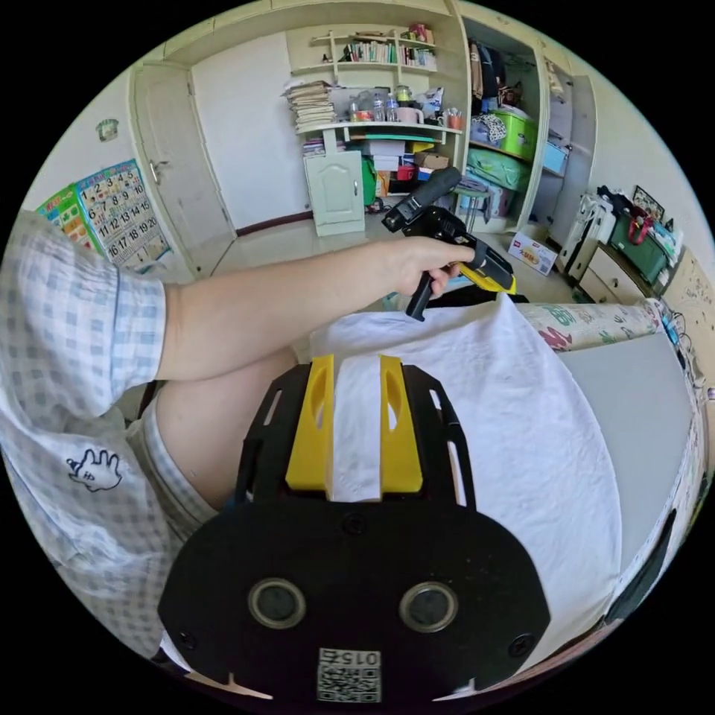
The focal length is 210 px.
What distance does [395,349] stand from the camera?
16.39 inches

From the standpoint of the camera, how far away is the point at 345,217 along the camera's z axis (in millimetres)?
2288

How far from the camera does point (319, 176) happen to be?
1.769m

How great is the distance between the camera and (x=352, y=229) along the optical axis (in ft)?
8.035

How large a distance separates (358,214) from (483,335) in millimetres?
2589

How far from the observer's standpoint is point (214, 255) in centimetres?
222.7

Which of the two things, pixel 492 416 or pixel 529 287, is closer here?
pixel 492 416

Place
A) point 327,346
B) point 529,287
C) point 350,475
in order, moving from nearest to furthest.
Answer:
point 350,475, point 327,346, point 529,287

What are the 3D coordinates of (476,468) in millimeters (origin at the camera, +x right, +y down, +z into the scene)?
(194, 174, 291)

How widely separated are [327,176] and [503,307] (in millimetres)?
2447

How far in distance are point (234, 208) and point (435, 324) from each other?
3.657 metres

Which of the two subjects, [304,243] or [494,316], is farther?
[304,243]

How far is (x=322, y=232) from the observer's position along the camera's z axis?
96.23 inches

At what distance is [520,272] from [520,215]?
91.2cm

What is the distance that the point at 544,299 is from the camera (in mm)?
1581

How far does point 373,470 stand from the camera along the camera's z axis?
1.024 ft

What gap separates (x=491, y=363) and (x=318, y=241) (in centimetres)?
261.6

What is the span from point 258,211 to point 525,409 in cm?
381.4

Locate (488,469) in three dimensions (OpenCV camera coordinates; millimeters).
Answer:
(218, 178, 288)

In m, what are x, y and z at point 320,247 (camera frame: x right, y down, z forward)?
(-0.464, -1.382, 2.263)

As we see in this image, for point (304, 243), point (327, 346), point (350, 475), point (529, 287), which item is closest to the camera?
point (350, 475)

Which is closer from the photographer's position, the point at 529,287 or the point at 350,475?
the point at 350,475

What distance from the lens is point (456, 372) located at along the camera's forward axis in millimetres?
392
